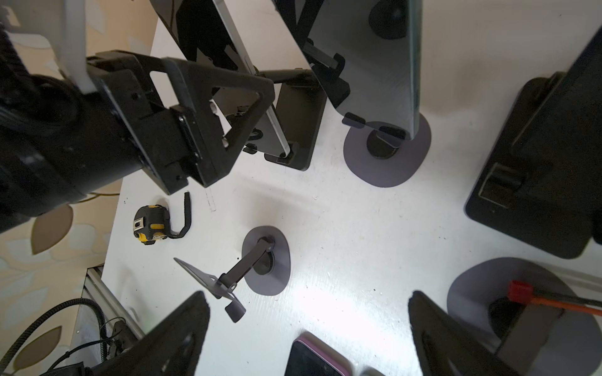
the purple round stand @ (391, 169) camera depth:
0.21 m
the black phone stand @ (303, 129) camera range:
0.27 m
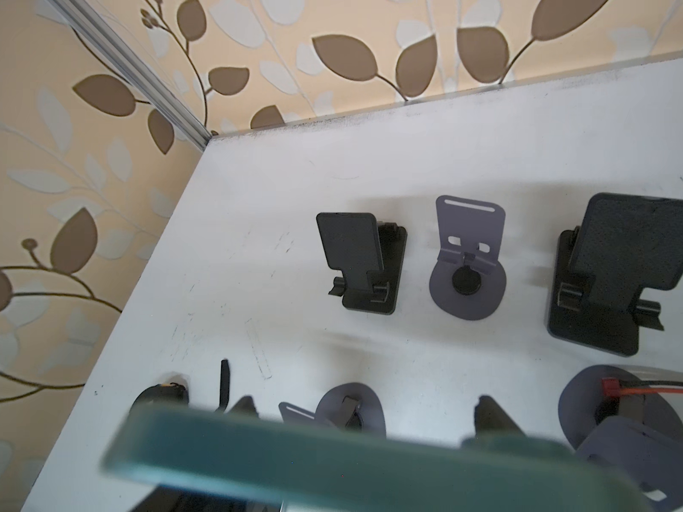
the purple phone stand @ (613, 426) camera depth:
0.17 m
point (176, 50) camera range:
0.56 m
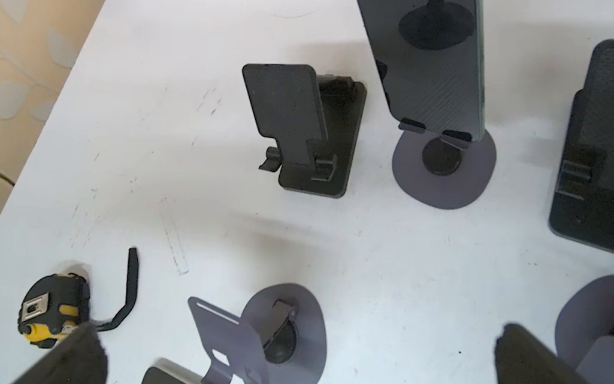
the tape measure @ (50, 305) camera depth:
0.44 m
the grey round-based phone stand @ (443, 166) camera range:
0.35 m
